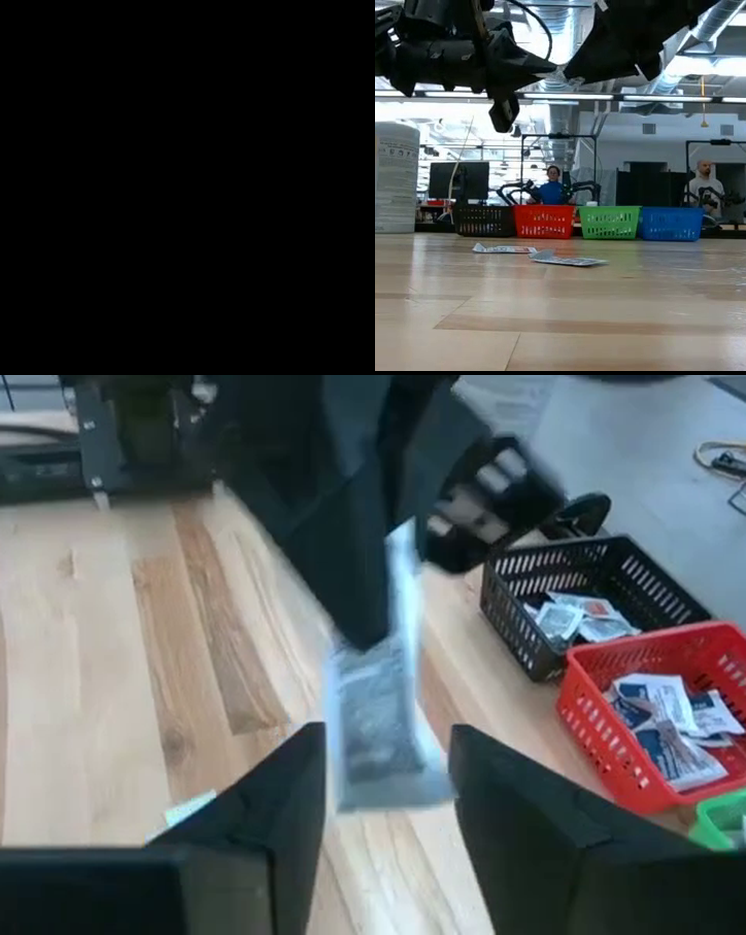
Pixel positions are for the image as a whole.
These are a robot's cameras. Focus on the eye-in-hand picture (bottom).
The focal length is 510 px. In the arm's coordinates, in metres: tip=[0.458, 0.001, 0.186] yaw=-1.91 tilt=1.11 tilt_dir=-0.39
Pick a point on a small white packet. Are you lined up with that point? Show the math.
Small white packet: pixel (380, 708)
Spot straight below the gripper: (391, 742)
Gap right in the image ≈ -0.003 m
Gap up in the image ≈ 0.008 m
Image right, in the arm's axes = (cos(yaw), sin(yaw)) = (cos(-1.91), sin(-1.91)) = (-0.333, -0.943)
Image up, in the arm's axes = (-sin(yaw), cos(yaw)) = (0.943, -0.333)
Move = gap right · image right + gap up · image up = -0.003 · (-0.333, -0.943) + 0.008 · (0.943, -0.333) = (0.009, 0.000) m
Target = tip + move = (0.458, 0.001) + (0.009, 0.000) = (0.467, 0.001) m
Length of the move = √(0.009² + 0.000²) = 0.009 m
Lined up (within 0.02 m)? 0.009 < 0.02, so yes
